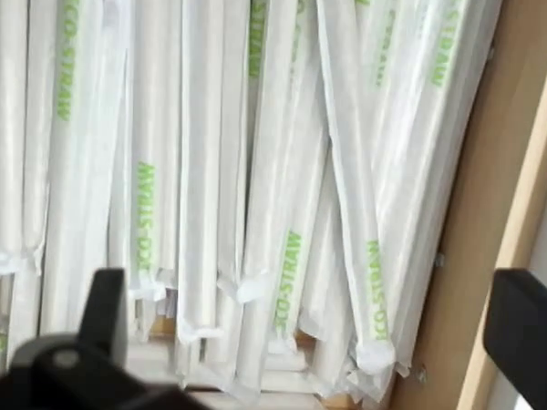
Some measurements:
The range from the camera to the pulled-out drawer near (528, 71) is 27.9 centimeters.
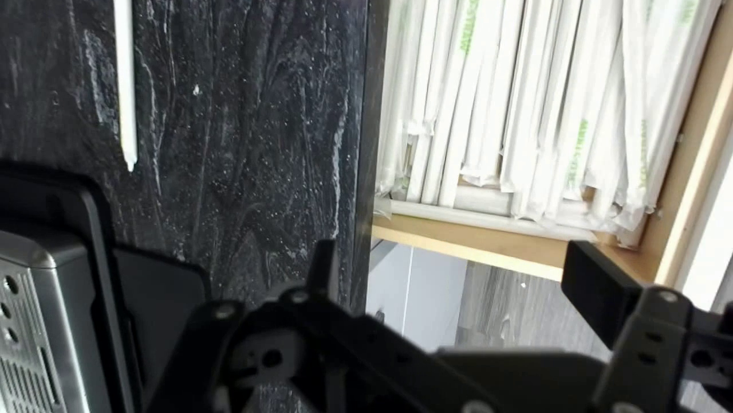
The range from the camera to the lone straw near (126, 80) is 35.9 centimeters.
